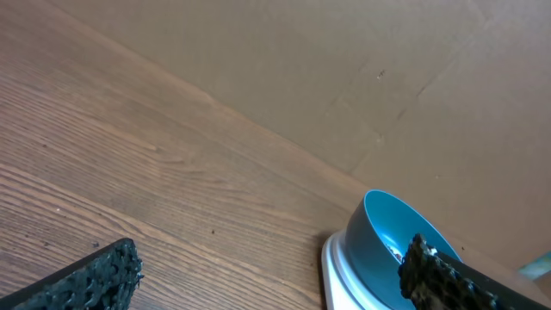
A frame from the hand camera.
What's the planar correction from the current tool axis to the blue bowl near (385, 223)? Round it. Right 17 cm; down 21 cm
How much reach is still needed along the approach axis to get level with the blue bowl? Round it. 27 cm
